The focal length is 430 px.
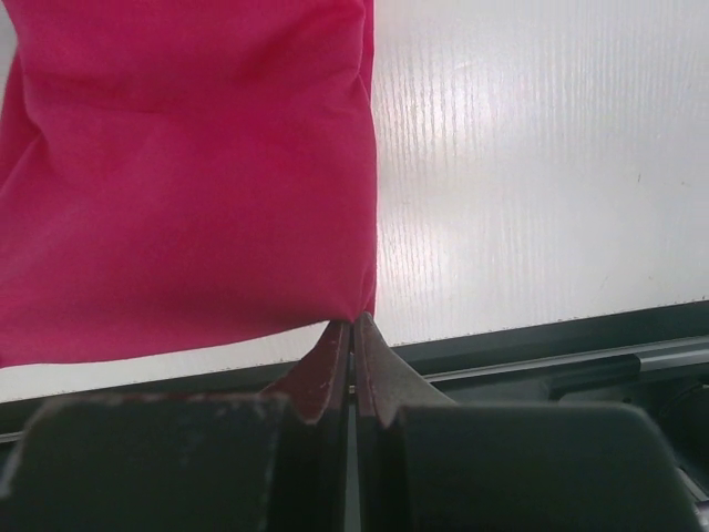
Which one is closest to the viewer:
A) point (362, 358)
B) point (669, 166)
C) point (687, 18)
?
point (362, 358)

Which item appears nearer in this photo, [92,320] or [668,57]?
[92,320]

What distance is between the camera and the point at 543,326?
0.941 ft

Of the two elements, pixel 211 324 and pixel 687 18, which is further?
pixel 687 18

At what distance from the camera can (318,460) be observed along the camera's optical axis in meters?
0.050

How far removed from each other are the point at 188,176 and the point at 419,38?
0.463ft

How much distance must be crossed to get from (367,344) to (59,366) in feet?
0.880

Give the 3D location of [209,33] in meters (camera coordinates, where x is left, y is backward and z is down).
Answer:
(0.062, -0.181, -0.101)

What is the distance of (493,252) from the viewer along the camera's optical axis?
26.6cm

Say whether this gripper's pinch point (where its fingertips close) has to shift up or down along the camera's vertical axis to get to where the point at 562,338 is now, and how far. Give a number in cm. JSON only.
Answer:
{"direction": "down", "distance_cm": 2.8}

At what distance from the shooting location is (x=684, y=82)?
0.237m

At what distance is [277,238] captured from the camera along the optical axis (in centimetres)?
16.1

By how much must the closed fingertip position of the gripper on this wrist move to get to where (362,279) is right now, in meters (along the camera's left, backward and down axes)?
(-0.004, -0.009, -0.015)

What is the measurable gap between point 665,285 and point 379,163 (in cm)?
20.3

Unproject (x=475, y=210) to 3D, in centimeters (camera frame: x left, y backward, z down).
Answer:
(-7.1, -25.7, -3.7)

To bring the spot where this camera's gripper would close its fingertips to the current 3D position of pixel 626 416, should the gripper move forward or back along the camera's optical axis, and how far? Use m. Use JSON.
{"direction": "back", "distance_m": 0.116}

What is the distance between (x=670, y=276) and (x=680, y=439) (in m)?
0.106

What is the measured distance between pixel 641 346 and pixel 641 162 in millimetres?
129

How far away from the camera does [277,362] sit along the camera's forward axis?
11.36 inches

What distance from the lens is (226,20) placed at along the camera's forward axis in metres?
0.183

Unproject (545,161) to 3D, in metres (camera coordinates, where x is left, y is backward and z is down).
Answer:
(-0.110, -0.249, -0.064)

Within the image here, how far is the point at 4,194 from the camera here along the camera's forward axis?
0.172 m

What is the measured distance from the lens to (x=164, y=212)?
0.163 m

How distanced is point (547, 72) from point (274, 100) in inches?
5.92

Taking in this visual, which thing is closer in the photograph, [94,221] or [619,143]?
[94,221]

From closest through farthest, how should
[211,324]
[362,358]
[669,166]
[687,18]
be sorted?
[362,358], [211,324], [687,18], [669,166]

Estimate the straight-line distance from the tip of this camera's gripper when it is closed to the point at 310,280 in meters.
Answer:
0.020
